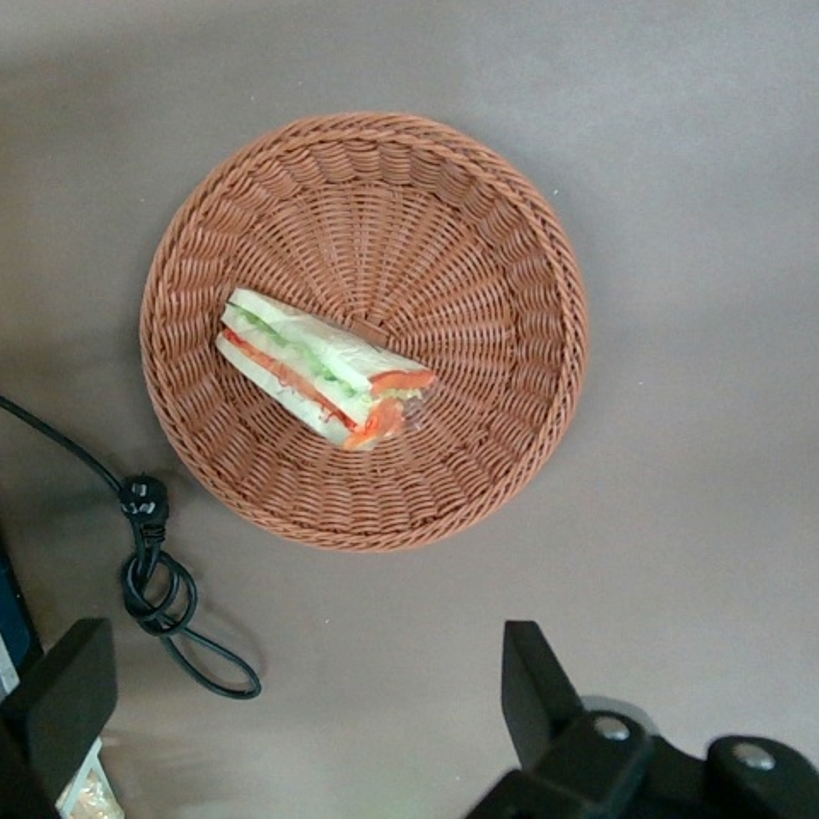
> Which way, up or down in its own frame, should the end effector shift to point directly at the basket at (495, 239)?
In the end effector's frame, pointing straight at the basket at (495, 239) requires the gripper to move up.
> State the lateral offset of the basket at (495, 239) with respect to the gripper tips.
Looks like 10.3 centimeters to the right.
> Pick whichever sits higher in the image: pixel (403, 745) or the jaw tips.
The jaw tips are higher in the image.
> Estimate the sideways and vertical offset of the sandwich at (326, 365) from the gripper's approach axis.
Move the gripper 0.8 centimeters to the left and 4.4 centimeters up.
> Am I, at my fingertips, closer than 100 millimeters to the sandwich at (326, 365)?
No.
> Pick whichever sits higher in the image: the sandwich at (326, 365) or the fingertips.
In the image, the sandwich at (326, 365) appears higher than the fingertips.
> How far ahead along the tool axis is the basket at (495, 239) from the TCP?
The basket at (495, 239) is 30.3 centimeters ahead.
